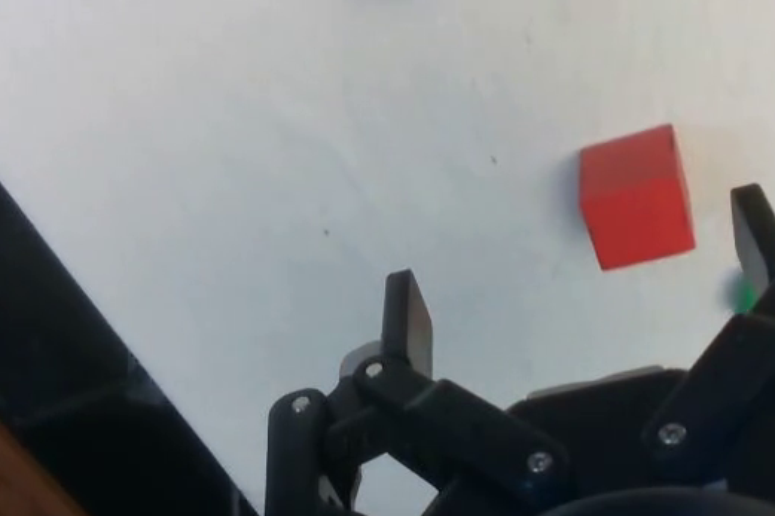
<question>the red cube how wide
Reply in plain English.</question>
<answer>About 2.0 inches.</answer>
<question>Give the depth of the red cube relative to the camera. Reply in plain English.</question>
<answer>Roughly 17.4 inches from the viewpoint.</answer>
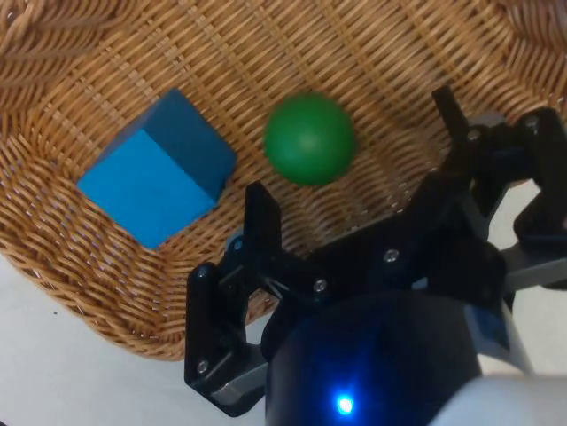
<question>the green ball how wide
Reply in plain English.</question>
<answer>About 1.7 inches.</answer>
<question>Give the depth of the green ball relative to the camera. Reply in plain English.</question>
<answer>Roughly 9.8 inches from the viewpoint.</answer>
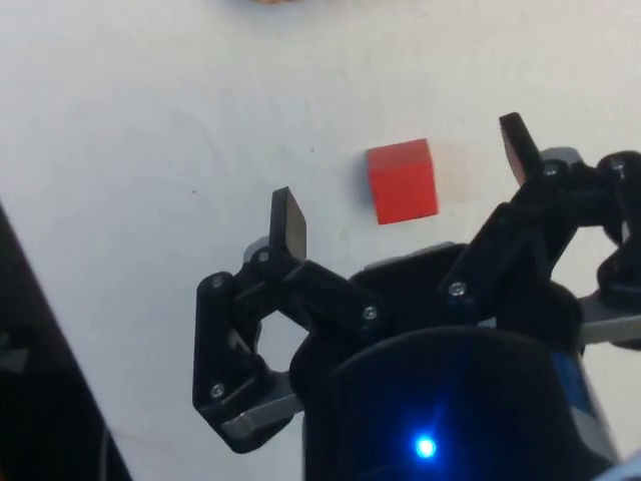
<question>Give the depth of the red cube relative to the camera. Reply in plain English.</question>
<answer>Roughly 18.4 inches from the viewpoint.</answer>
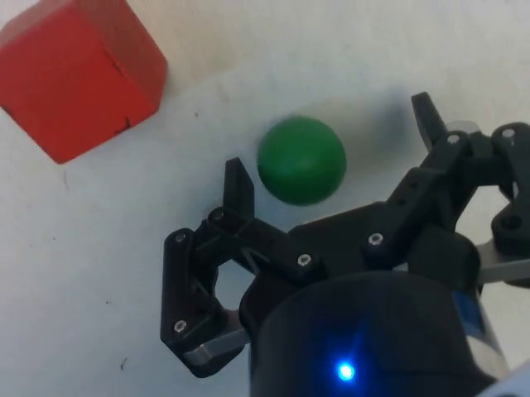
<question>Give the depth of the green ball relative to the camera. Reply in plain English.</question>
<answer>Roughly 9.1 inches from the viewpoint.</answer>
